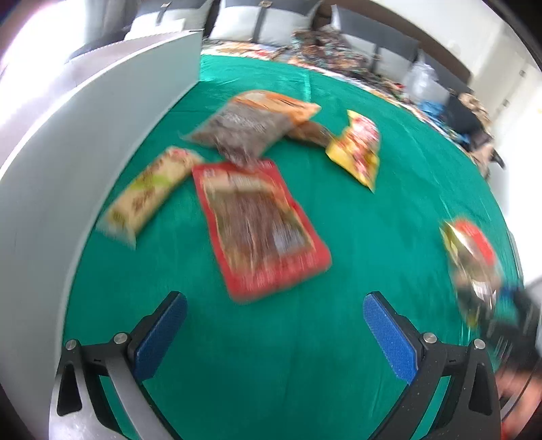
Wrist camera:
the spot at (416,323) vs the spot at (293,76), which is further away the spot at (293,76)
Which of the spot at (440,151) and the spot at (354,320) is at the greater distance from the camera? the spot at (440,151)
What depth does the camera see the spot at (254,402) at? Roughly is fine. ~9 cm
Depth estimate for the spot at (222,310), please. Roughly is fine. ~12 cm
